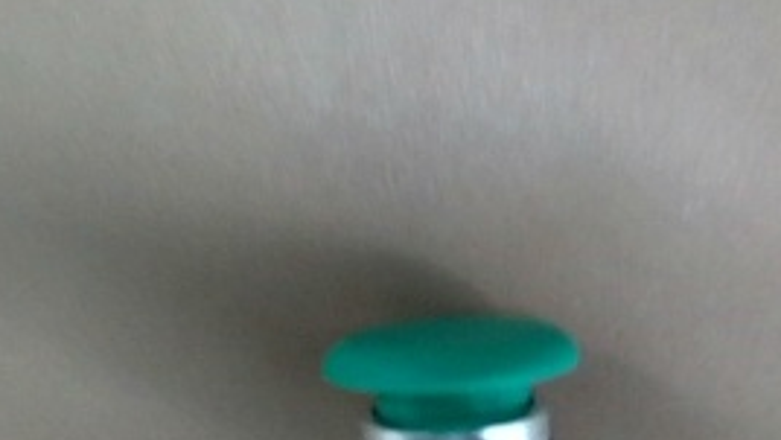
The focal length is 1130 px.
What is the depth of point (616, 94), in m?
0.195
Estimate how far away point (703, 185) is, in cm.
19.6
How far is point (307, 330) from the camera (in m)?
0.194
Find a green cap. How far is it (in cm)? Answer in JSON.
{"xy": [450, 371], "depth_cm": 16.7}
